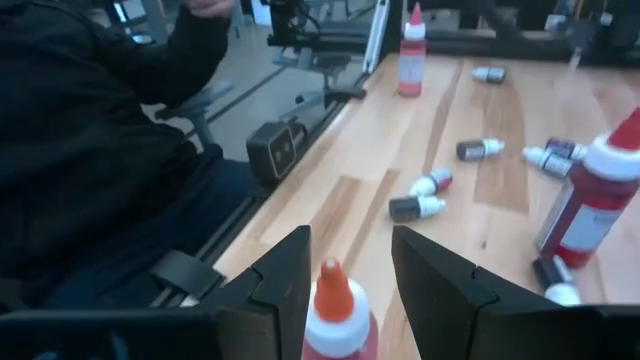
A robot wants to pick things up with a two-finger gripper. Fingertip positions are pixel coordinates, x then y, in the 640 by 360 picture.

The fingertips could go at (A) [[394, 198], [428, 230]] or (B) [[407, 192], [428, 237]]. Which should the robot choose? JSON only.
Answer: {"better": "A", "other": "blocked"}

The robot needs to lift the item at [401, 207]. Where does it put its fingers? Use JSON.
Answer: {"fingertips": [[366, 217], [465, 208]]}

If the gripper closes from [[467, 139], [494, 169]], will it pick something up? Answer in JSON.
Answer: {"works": true}

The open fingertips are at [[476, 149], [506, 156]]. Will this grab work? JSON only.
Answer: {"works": false, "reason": "finger_hits_object"}

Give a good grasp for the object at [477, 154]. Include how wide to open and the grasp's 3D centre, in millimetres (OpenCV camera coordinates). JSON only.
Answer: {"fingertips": [[461, 138], [506, 167]], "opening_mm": 65, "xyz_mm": [175, -32, 351]}

